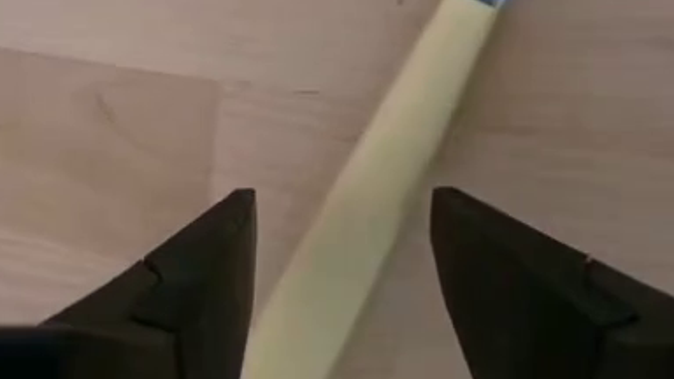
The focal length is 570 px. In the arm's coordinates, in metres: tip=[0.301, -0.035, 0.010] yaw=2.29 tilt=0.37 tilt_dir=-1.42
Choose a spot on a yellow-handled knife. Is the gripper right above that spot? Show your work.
Yellow-handled knife: at (376, 171)
Going straight down, the gripper lands at: (349, 199)
Error right in the image ≈ 0.005 m
Error up in the image ≈ 0.006 m
Image right, in the arm's axes = (cos(yaw), sin(yaw)) = (cos(2.29), sin(2.29)) = (-0.659, 0.752)
Image up, in the arm's axes = (-sin(yaw), cos(yaw)) = (-0.752, -0.659)
Move = error right · image right + error up · image up = 0.005 · (-0.659, 0.752) + 0.006 · (-0.752, -0.659) = (-0.008, 0.000) m
Target = tip + move = (0.301, -0.035) + (-0.008, 0.000) = (0.293, -0.035) m
Length of the move = √((-0.008)² + 0.000²) = 0.008 m
Lined up (within 0.02 m)? 0.008 < 0.02, so yes
